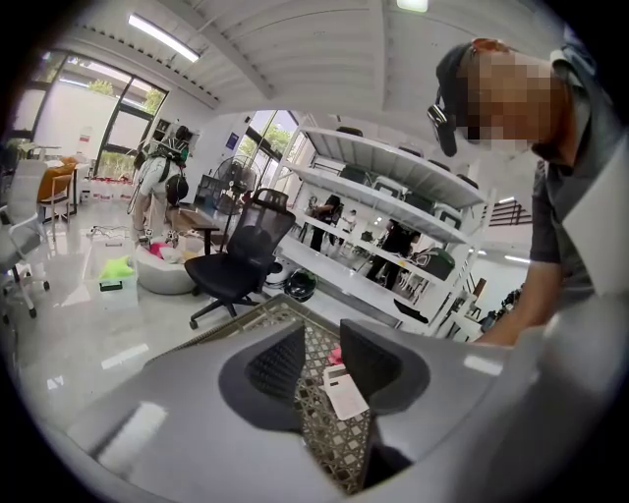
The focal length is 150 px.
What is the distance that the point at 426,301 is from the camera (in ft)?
4.661

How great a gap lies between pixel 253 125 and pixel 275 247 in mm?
5030

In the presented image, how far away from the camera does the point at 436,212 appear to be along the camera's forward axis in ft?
3.580

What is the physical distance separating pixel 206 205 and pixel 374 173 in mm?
4058

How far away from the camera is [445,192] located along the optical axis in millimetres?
1133

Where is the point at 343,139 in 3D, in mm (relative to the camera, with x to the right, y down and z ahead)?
(258, -1023, 1196)

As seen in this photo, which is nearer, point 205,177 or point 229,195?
point 205,177

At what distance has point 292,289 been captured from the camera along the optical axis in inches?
57.17

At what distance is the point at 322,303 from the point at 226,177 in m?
4.322

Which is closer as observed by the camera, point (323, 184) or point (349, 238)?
point (349, 238)

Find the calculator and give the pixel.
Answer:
[344, 394]

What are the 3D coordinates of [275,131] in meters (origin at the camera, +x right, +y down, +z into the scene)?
(-1.538, -4.485, 4.661)

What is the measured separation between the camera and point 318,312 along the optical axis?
4.680 feet

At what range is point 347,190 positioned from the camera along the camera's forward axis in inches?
53.12

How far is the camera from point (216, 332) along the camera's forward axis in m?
0.349

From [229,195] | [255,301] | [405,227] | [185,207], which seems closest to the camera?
[255,301]

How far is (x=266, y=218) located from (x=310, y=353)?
1.060 metres

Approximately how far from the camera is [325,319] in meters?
0.649

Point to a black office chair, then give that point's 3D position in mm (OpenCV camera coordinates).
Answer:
(237, 259), at (-685, 100, 1196)
